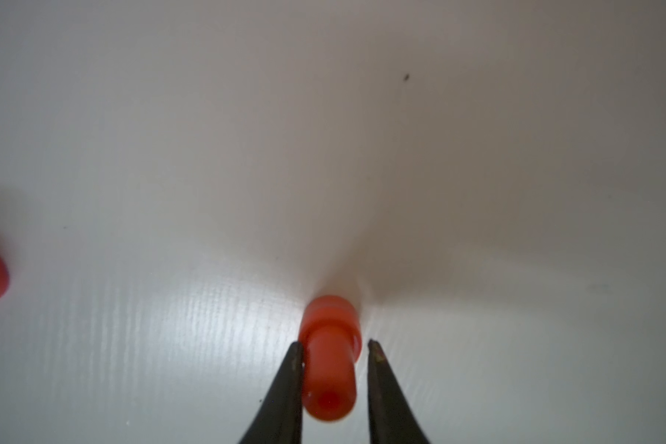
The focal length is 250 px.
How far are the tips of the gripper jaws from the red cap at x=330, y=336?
1.0 cm
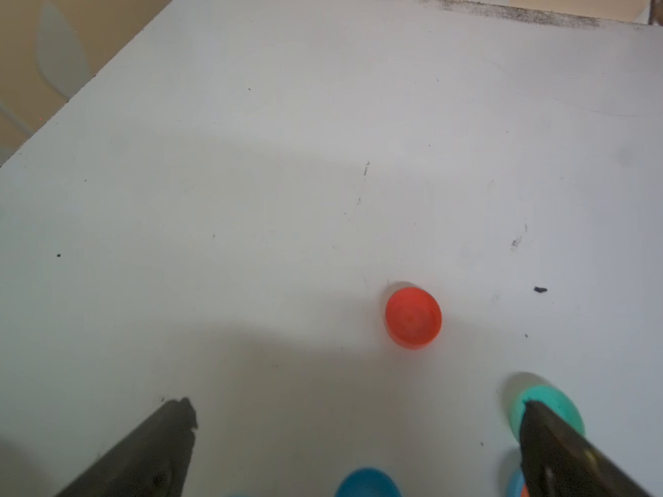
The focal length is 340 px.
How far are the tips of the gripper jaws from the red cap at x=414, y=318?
7.2 cm
